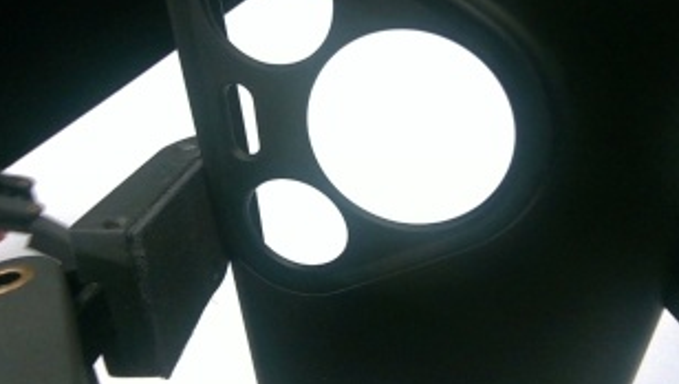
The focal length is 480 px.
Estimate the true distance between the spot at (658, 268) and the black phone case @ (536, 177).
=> ~2.7 cm
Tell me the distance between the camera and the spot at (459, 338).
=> ~8.5 cm
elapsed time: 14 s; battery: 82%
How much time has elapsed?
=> 14 seconds have elapsed.
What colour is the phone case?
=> Black.
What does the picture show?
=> A dark phone case with camera cutouts is seen close up against a bright white background, with a dark blocky part beside it on the left.
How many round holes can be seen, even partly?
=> Three round holes can be seen, one of them cut off at the top.
